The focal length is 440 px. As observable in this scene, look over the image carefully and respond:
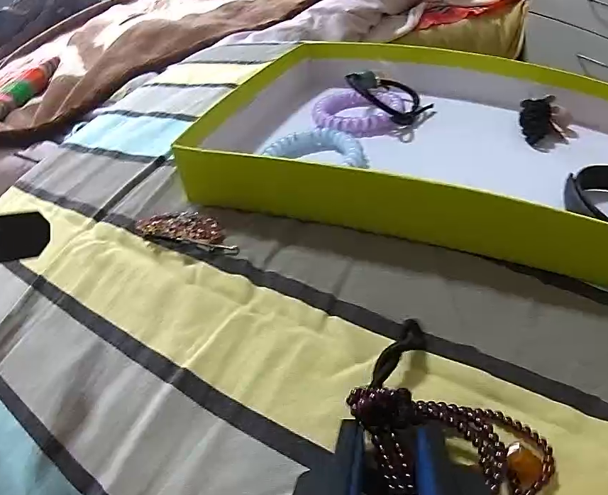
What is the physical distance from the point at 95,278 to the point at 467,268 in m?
0.17

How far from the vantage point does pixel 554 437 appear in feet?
0.35

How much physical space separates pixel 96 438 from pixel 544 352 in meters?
0.16

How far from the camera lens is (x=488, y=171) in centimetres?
20.2

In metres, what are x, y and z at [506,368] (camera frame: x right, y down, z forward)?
(0.066, 0.039, 0.128)

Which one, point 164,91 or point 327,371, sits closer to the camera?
point 327,371

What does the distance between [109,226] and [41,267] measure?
0.05 metres

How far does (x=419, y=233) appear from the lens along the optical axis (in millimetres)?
169

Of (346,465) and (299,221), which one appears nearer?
(346,465)

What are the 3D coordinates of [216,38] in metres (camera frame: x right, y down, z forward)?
(-0.154, -0.341, 0.646)

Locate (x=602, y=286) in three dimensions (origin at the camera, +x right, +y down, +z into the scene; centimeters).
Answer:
(11.7, 1.2, 14.4)

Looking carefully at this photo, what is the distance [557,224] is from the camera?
13.5 centimetres

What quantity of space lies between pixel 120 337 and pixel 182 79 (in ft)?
0.95

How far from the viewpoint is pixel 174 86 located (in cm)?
36.6

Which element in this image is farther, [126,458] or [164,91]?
[164,91]

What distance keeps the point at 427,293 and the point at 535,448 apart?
0.227 feet

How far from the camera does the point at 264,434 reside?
128 millimetres

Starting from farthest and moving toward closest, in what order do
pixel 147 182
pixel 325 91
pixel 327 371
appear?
pixel 325 91, pixel 147 182, pixel 327 371

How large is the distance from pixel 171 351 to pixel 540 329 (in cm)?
13.6

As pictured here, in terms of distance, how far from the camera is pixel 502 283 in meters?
0.15

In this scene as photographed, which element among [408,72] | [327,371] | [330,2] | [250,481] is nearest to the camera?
[250,481]

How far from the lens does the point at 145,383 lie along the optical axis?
0.15 meters

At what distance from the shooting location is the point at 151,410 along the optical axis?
14.0 cm
